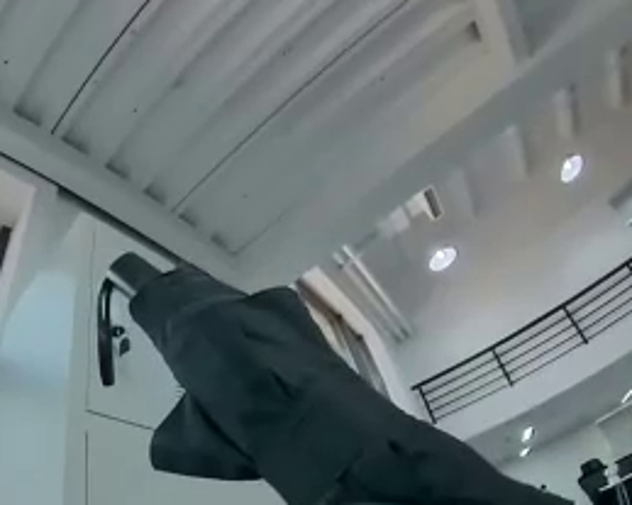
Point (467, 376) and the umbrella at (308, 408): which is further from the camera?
Probably point (467, 376).
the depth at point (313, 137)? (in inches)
Depth: 77.6 inches.
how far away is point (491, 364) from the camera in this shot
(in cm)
About 643.0 centimetres.
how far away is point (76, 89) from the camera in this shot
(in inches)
I'd estimate 53.1 inches.
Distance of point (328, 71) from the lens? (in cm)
Estimated at 179.1 centimetres.
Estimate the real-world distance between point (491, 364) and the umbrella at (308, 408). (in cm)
The distance is about 718.0 centimetres.
